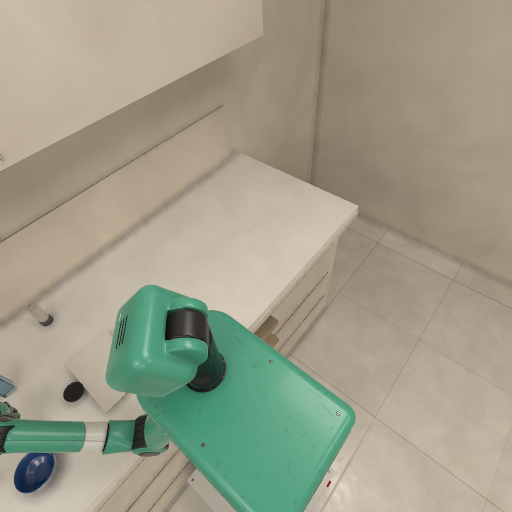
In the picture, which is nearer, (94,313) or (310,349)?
(94,313)

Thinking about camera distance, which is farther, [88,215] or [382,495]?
[382,495]

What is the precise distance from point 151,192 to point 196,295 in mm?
604

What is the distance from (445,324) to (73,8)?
2474 millimetres

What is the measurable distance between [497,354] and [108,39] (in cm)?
255.8

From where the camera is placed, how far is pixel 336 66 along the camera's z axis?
7.273 ft

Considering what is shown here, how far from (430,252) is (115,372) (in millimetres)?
2723

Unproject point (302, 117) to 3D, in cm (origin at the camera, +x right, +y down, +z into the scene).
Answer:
(33.9, -100.8, 243.2)

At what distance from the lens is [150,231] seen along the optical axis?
1.66 metres

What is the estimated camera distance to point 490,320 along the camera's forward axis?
7.354 ft

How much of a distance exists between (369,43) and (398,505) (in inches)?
99.72

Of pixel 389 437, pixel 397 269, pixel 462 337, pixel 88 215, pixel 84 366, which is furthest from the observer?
pixel 397 269

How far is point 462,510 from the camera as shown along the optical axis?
1634 mm

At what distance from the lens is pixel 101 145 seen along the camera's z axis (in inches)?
53.10

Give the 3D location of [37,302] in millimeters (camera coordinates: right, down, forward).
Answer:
(-936, 199, 1431)

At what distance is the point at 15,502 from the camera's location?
98.8 centimetres

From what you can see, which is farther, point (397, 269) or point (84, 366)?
point (397, 269)

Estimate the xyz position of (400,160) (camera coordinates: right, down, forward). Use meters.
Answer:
(1.015, -0.671, 2.347)

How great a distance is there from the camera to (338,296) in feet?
7.97

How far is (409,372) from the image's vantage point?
2.06 m

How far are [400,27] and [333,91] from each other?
573 millimetres

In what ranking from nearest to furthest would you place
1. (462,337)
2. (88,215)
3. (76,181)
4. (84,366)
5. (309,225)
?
(84,366)
(76,181)
(88,215)
(309,225)
(462,337)

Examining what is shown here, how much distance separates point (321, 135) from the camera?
265.3 cm
